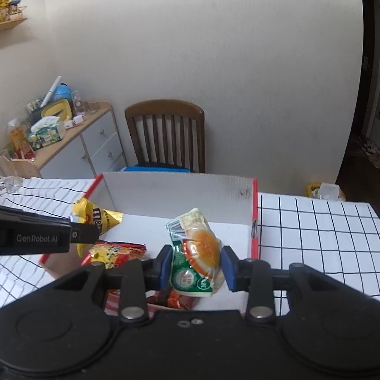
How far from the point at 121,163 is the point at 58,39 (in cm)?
87.1

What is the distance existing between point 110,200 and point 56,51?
1114 mm

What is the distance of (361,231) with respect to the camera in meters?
0.333

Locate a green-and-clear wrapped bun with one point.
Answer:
(200,251)

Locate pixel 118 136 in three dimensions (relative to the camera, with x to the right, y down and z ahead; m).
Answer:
(-0.406, -0.304, 1.166)

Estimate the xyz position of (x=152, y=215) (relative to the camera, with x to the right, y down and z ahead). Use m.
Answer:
(-0.074, 0.049, 0.423)

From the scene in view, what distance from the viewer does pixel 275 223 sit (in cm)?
38.5

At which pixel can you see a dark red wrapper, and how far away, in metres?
(173, 299), 0.236 metres

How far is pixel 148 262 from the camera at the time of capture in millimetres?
98

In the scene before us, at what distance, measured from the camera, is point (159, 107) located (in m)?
0.996

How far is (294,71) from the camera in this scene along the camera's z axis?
31.22 inches

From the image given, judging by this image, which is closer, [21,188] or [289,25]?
[21,188]

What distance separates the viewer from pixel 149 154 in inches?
47.62

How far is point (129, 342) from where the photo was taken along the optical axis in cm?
4.4

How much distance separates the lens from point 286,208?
0.409 meters

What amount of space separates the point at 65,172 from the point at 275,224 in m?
0.779

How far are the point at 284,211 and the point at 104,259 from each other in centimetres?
34.3

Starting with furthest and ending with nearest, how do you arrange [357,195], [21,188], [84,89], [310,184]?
[357,195]
[310,184]
[84,89]
[21,188]

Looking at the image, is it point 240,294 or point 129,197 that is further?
point 129,197
